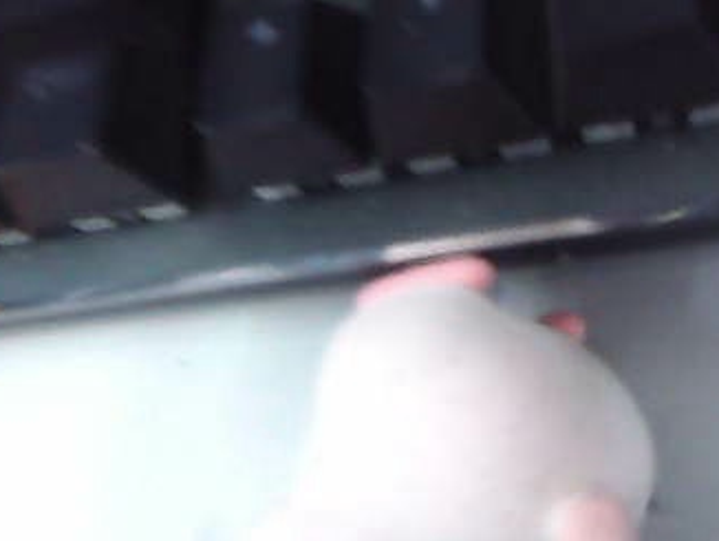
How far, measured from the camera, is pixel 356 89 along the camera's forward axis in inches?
4.09

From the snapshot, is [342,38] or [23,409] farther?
[23,409]

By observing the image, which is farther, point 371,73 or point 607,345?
point 607,345

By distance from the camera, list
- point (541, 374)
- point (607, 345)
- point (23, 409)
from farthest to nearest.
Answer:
1. point (23, 409)
2. point (607, 345)
3. point (541, 374)

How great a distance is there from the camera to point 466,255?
107 mm

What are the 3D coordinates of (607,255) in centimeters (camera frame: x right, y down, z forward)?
(3.1, -0.2, 12.6)

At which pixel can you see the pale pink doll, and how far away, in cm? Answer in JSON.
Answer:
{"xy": [451, 486], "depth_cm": 8.6}

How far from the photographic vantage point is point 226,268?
117mm

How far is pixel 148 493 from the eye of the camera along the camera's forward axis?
5.64 inches

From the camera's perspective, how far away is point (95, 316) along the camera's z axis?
0.521 feet

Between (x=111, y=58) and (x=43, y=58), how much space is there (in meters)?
0.014

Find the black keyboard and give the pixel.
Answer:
[351,3]

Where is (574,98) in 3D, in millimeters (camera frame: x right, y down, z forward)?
(20, -16, 94)

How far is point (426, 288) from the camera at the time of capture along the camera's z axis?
3.78 inches

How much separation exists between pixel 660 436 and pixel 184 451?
0.216 ft

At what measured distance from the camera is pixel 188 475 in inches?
5.57

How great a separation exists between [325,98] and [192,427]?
0.062 meters

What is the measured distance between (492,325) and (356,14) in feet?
0.122

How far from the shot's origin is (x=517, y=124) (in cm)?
9.6
